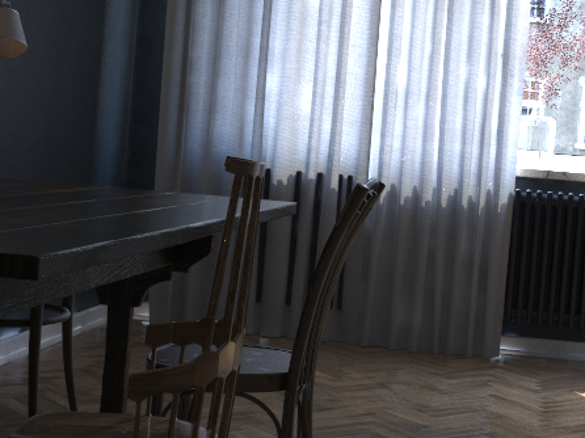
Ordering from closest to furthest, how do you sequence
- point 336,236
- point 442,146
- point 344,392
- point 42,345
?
point 336,236, point 344,392, point 42,345, point 442,146

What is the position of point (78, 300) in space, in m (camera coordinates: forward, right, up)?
(5.09, -0.90, -0.34)

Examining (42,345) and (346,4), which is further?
(346,4)

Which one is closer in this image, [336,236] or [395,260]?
[336,236]

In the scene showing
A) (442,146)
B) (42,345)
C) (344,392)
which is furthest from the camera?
(442,146)

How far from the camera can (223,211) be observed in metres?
2.47

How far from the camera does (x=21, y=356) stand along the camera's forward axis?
14.7ft

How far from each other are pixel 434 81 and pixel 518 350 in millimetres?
1263

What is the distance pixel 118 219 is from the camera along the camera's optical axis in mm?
2077

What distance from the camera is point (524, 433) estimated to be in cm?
372

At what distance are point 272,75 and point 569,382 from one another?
1861mm

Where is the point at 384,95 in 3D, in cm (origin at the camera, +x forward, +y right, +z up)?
(502, 40, 54)

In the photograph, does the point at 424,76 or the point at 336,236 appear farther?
the point at 424,76

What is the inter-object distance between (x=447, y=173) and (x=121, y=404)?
2431mm

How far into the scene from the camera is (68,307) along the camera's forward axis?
3.54m

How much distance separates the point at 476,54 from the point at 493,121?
11.9 inches

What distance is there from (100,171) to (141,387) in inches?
139

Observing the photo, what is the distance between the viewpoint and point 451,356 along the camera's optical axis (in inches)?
198

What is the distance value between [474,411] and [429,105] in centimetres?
152

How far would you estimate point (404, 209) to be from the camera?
16.5 ft

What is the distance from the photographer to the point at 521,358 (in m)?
5.07

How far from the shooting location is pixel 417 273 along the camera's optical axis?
5.04m

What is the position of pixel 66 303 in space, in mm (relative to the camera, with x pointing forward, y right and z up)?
(3542, -656, -245)
